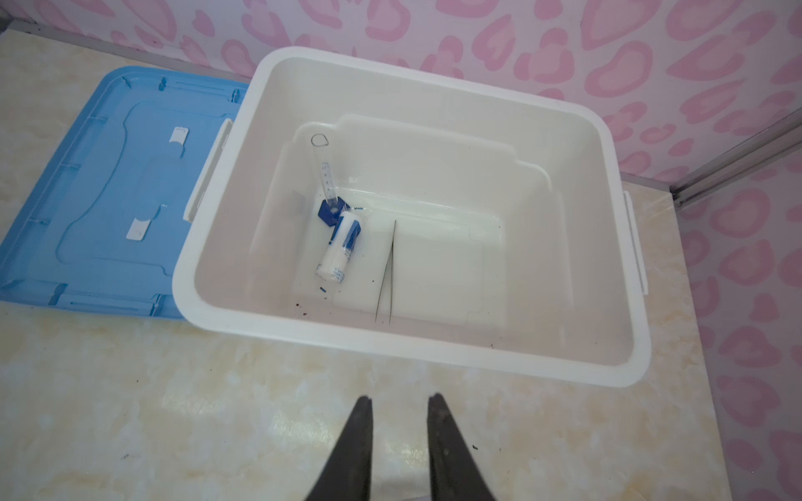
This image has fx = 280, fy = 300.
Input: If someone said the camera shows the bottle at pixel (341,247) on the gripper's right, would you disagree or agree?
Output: disagree
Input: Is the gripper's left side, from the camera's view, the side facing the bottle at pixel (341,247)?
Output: yes
